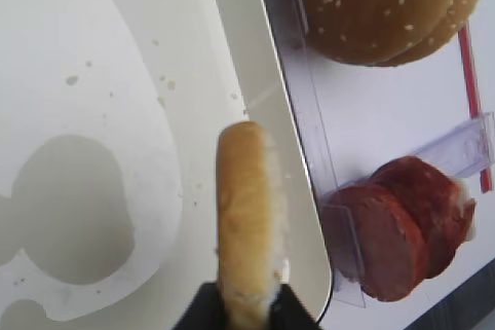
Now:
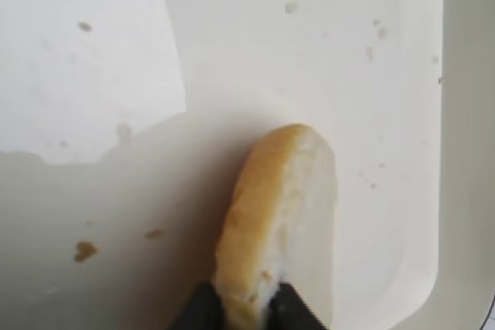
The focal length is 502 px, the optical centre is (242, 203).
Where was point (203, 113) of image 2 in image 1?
[6, 169]
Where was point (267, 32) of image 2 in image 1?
[53, 102]
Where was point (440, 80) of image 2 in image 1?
[244, 111]
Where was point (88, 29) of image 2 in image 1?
out of view
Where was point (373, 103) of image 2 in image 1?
[176, 139]
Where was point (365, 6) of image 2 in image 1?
[146, 68]
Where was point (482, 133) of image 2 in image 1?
[284, 148]
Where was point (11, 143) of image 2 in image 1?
out of view
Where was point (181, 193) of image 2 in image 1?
out of view
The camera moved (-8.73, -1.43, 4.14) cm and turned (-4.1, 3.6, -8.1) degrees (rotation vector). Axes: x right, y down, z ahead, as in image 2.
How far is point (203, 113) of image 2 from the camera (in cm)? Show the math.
Same point in image 1: (6, 169)
Lens distortion: small
Corrected for the turn = (6, 169) rotated by (4.1, -3.6, 8.1) degrees = (-26, 94)
Disparity in x = -26 - 203 = -229 px
Pixels from centre = -26 - 242 = -268 px
Depth = (focal length · move right - pixels from centre · move ahead) / disparity = (502 · (-8.73) - (-268) · 4.14) / (-229) = (-4382.46 - (-1109.52)) / (-229) = -3272.94 / (-229) = 14.3 cm
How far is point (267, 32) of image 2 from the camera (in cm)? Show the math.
Same point in image 1: (53, 102)
Lens distortion: small
Corrected for the turn = (53, 102) rotated by (4.1, -3.6, 8.1) degrees = (32, 32)
Disparity in x = 32 - 267 = -235 px
Pixels from centre = 32 - 242 = -210 px
Depth = (focal length · move right - pixels from centre · move ahead) / disparity = (502 · (-8.73) - (-210) · 4.14) / (-235) = (-4382.46 - (-869.4)) / (-235) = -3513.06 / (-235) = 14.9 cm
